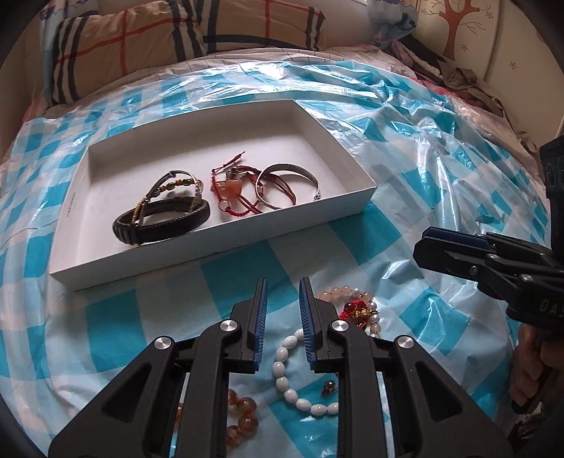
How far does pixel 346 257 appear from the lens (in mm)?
174

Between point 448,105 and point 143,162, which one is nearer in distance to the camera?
point 143,162

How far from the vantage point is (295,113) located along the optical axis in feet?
0.88

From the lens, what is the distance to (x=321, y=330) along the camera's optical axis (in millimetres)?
79

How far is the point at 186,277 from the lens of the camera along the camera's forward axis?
147 mm

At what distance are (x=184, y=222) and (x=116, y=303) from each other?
8.8cm

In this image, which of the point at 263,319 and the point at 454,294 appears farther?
the point at 454,294

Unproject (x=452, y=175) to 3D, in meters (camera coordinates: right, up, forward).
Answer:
(0.269, 0.085, 0.255)

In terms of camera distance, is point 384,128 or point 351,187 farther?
point 384,128

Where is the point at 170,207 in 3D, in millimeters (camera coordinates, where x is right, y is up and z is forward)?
(-98, 19, 176)

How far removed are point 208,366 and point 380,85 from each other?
0.70 meters

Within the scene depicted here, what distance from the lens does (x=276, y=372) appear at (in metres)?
0.11

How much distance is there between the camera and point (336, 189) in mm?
216

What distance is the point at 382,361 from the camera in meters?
0.06

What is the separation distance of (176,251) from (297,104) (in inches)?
9.43

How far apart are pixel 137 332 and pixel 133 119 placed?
39.8 cm

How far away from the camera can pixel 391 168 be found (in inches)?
8.42

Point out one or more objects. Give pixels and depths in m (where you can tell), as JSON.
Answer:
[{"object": "bangle", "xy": [286, 187]}, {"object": "band bracelet", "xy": [162, 222]}, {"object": "corded bracelet", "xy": [232, 197]}, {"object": "box", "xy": [219, 246], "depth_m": 0.156}, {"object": "plastic sheet", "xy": [441, 168], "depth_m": 0.229}, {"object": "pillow", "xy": [169, 39]}]
